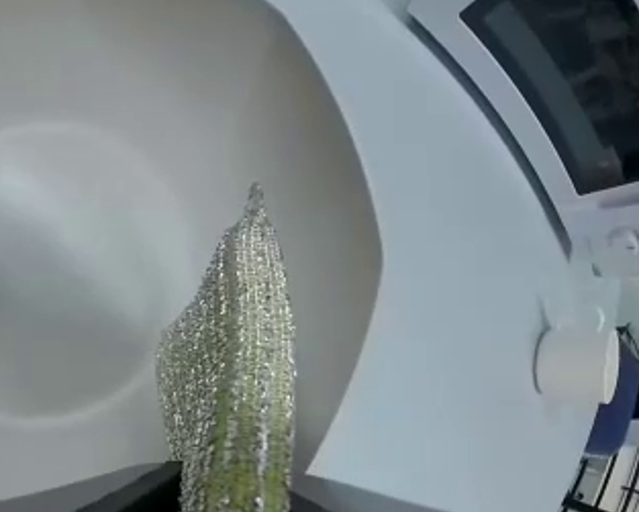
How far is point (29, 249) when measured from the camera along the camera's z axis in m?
0.128

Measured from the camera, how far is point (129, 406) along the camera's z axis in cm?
14.0

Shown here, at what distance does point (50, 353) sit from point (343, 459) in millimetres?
221

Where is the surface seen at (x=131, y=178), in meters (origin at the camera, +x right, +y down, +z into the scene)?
(-0.114, -0.054, 0.172)

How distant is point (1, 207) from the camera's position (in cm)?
12.2

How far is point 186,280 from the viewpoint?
0.176 metres

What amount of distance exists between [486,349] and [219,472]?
1.078 feet

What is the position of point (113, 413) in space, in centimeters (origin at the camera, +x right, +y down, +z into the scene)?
(-11.3, 9.0, 13.5)

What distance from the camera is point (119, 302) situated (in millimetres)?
153

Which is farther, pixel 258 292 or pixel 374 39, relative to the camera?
pixel 374 39

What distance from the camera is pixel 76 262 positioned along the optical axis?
14.4 cm

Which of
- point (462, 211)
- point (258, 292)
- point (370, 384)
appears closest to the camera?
point (258, 292)

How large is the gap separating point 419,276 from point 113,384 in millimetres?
249

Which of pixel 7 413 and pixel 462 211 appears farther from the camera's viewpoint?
pixel 462 211

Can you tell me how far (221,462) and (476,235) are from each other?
1.102 ft

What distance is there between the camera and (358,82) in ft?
0.935

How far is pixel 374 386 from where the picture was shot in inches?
9.25

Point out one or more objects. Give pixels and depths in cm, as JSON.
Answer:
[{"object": "green scrubber", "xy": [229, 400], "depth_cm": 7.0}]
